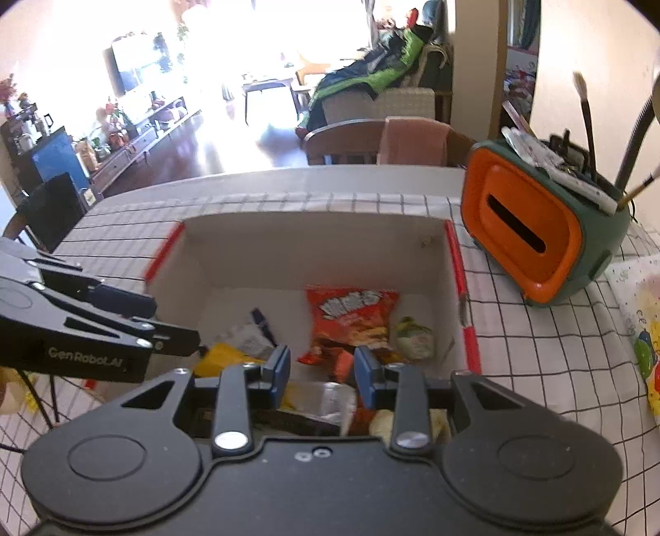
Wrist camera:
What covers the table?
A white cloth with a dark grid pattern
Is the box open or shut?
Open
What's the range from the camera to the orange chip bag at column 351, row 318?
Its depth is about 28.8 centimetres.
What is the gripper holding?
The gripper doesn't appear to be holding anything.
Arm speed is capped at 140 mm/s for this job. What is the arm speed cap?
140 mm/s
